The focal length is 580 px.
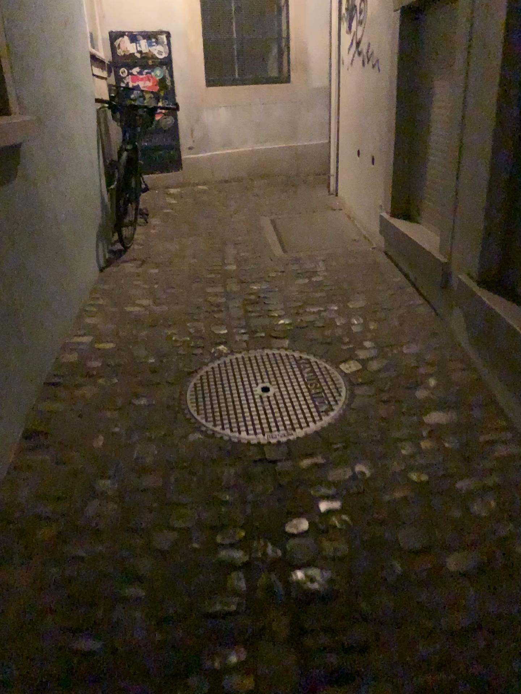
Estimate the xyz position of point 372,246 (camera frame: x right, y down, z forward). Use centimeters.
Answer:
(78, -64, 398)

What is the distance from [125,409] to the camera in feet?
7.64

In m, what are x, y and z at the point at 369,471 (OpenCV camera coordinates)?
(0.37, 0.45, 1.94)

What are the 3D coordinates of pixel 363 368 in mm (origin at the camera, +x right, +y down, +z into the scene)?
(464, 130, 2559)

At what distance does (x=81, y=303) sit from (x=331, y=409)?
158 cm

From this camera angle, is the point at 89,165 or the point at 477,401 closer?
the point at 477,401

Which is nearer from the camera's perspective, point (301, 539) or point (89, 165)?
point (301, 539)

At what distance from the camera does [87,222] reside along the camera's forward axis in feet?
11.0

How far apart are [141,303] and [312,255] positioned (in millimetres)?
1270

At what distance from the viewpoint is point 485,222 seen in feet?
7.43

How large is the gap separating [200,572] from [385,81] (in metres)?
3.30

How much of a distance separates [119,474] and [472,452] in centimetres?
121

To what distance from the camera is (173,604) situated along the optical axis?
1498mm

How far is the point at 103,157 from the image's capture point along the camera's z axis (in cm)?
397

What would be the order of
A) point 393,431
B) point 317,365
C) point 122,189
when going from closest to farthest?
1. point 393,431
2. point 317,365
3. point 122,189

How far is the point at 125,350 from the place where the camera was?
9.04 feet

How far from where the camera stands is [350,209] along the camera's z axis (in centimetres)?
468

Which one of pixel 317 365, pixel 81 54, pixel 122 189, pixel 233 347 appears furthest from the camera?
pixel 122 189

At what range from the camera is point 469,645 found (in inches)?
53.1

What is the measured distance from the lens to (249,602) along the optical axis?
1.52 meters

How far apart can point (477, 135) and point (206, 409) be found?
4.98ft

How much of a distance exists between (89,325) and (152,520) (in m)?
1.46

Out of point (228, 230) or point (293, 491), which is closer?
point (293, 491)
